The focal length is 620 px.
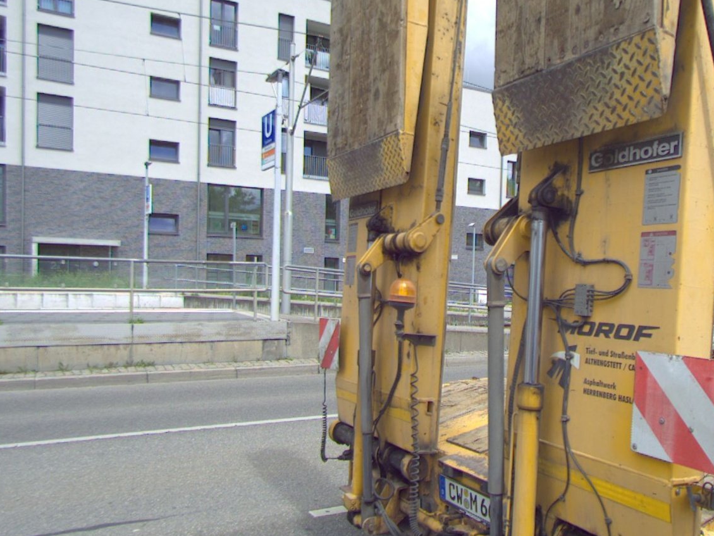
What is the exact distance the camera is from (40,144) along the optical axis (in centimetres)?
2869

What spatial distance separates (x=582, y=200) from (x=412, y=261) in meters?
1.10

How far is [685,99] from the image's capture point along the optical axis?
1711 mm

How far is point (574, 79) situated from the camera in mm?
1794

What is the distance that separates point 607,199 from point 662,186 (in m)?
0.21

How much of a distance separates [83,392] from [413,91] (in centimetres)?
641

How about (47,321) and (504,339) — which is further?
(47,321)

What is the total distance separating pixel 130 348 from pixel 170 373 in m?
0.79

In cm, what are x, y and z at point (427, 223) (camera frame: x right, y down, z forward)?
(34, -21, 297)

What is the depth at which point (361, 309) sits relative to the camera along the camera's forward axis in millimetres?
3202

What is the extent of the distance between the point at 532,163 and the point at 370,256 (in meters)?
1.24

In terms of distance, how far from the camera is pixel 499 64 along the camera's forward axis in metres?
2.11

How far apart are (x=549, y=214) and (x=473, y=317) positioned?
16.7 inches

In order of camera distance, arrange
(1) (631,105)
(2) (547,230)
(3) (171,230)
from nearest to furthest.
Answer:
(1) (631,105), (2) (547,230), (3) (171,230)

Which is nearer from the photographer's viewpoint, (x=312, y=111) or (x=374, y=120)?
(x=374, y=120)

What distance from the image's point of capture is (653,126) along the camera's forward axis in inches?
69.1

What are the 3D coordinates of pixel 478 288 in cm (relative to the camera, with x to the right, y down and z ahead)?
(42, 7, 214)

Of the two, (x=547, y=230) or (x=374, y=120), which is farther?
(x=374, y=120)

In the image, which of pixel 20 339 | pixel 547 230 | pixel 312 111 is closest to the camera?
pixel 547 230

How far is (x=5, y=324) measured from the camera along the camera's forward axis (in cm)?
872

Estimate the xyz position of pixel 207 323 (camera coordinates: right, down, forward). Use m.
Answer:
(-2.31, 0.85, 9.95)

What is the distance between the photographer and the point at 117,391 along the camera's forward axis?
8.03 meters

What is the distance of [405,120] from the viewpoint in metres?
2.97
